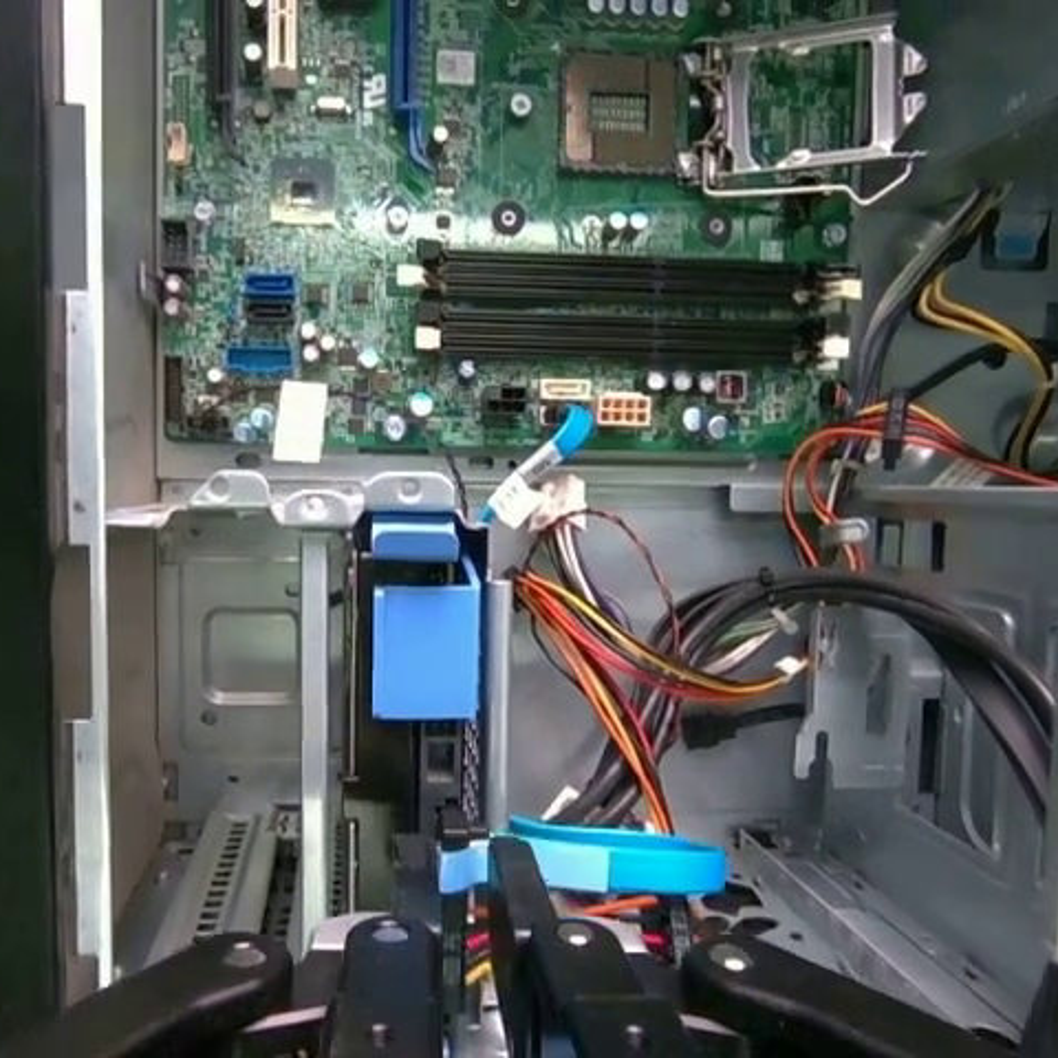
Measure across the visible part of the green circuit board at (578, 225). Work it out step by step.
Real size ≈ 23.8 cm
Edge pixels: (166, 225), (847, 225)
Size in pixels = 847 − 166 = 681 px
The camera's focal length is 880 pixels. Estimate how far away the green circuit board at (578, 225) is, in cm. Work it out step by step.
Depth = focal length × real size / size in pixels = 880 × 23.8 / 681 = 30.8 cm
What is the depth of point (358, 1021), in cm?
9.2
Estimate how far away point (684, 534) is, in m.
0.325
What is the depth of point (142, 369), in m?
0.280
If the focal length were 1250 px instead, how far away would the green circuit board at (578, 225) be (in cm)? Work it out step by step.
Depth = focal length × real size / size in pixels = 1250 × 23.8 / 681 = 43.7 cm
